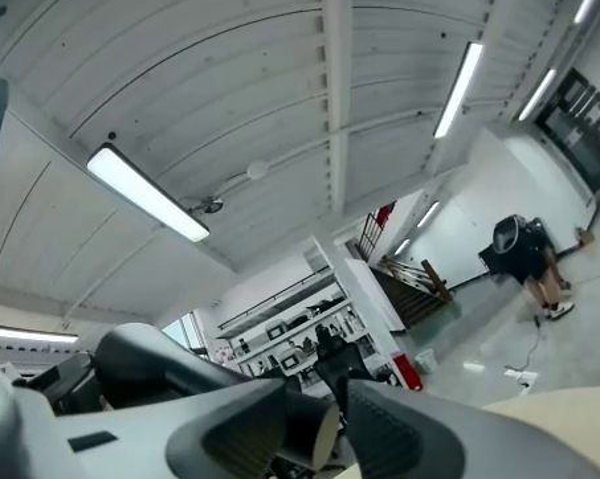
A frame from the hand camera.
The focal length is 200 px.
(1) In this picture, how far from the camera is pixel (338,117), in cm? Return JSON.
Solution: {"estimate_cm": 171.7}
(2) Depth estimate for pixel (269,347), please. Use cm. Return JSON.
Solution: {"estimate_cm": 220.7}
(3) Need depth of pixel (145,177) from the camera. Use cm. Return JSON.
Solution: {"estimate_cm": 115.3}
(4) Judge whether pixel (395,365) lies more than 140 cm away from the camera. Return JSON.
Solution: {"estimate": true}
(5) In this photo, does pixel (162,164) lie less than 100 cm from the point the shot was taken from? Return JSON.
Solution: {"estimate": false}
